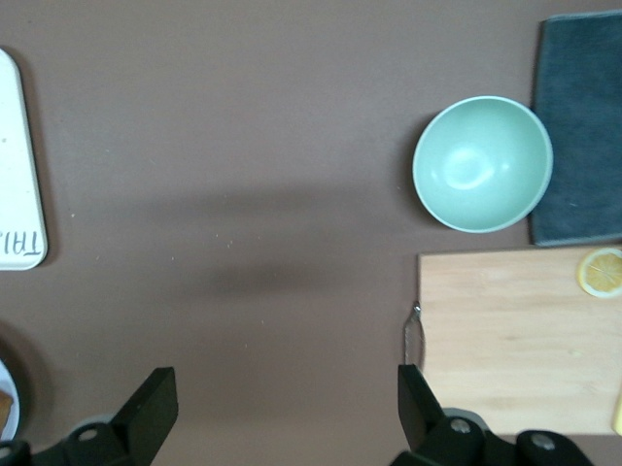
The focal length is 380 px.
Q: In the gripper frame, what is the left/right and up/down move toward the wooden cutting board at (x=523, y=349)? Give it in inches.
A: 10.4 in right, 4.3 in down
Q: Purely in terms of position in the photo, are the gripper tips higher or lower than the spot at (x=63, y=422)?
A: Higher
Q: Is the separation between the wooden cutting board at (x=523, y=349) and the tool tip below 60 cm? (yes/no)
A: Yes
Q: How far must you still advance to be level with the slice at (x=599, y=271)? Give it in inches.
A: 9.9 in
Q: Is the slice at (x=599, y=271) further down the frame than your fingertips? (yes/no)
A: No
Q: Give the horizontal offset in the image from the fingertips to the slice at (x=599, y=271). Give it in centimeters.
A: 33.5 cm right
